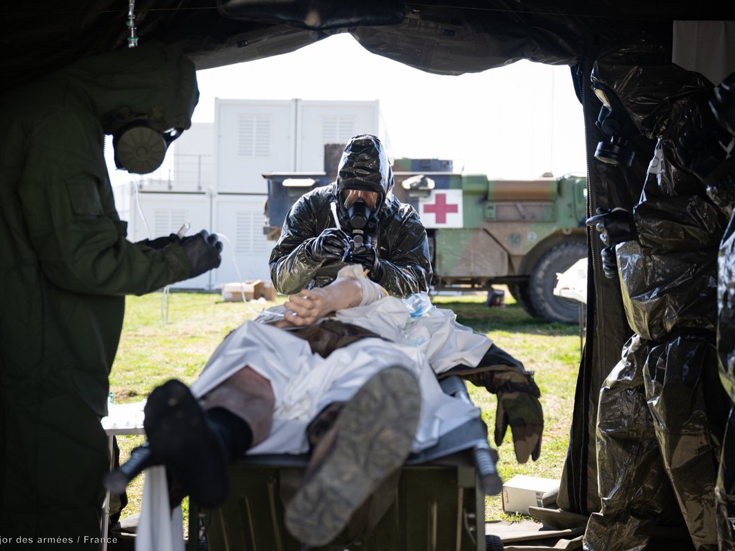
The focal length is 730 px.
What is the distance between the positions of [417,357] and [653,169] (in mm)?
1374

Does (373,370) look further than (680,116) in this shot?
No

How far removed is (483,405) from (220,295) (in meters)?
9.93

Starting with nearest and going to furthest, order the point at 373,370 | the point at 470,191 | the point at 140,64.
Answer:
the point at 373,370 < the point at 140,64 < the point at 470,191

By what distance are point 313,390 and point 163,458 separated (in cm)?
53

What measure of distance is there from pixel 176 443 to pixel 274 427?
17.0 inches

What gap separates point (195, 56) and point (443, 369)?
1859mm

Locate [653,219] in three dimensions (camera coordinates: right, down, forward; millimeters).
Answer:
(1080, -212, 2775)

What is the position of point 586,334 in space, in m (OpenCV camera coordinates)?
(1.05, 0.28, 3.50)

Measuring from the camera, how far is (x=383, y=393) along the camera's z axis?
1.59 m

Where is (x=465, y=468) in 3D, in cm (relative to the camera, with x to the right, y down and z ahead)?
(25, 49, 184)

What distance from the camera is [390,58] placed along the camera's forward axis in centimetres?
359

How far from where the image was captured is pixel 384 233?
3.85 m

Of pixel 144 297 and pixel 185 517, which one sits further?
pixel 144 297

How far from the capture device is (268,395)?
1925 mm

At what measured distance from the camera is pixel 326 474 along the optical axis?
5.02ft

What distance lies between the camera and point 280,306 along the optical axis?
109 inches

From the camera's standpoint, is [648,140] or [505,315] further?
[505,315]

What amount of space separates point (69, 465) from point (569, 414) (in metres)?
4.37

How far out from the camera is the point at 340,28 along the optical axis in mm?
3270

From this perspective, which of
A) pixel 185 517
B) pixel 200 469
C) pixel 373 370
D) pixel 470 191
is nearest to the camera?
pixel 200 469

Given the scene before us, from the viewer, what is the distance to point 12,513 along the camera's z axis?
84.3 inches

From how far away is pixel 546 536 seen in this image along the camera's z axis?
3.39 metres
